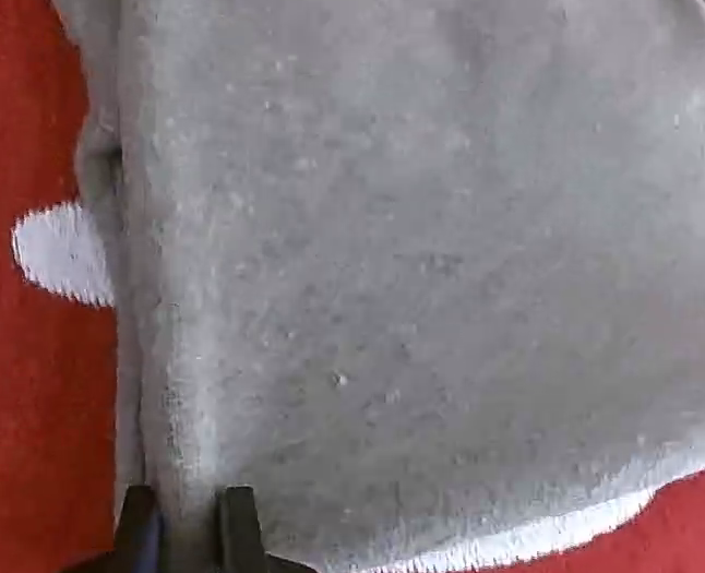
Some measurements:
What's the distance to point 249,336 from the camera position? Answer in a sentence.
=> The camera sees point 249,336 at a depth of 5.4in.
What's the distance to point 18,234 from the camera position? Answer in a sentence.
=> The camera sees point 18,234 at a depth of 5.8in.
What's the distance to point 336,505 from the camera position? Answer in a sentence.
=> The camera sees point 336,505 at a depth of 5.3in.
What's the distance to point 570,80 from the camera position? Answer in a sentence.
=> The camera sees point 570,80 at a depth of 7.2in.
